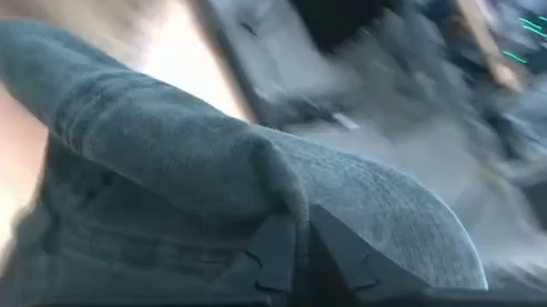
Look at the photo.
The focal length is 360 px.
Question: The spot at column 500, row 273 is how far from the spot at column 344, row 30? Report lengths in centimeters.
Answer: Straight line: 271.0 cm.

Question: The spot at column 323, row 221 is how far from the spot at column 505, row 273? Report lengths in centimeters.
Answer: Straight line: 393.3 cm.

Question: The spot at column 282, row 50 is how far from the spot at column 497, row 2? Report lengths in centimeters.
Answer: Straight line: 126.6 cm.

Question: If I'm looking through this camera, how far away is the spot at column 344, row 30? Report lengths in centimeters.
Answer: 209.1 cm, roughly.

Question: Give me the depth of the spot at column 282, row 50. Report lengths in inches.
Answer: Roughly 79.9 in.

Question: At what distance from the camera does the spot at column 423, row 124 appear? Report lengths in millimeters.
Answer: About 2545 mm from the camera.

